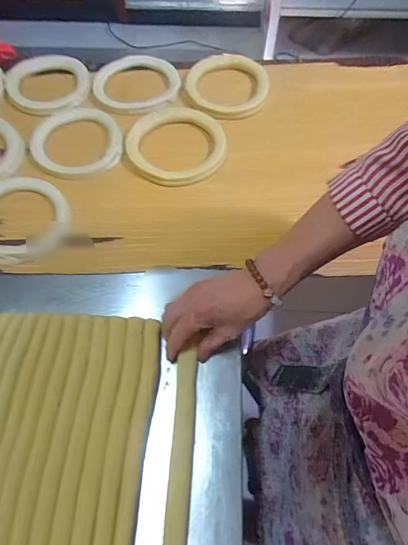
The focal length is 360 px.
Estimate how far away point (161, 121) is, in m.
0.568
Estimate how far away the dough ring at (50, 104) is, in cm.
63.3
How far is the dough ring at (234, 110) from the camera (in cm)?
63.5
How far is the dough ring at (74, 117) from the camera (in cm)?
57.7
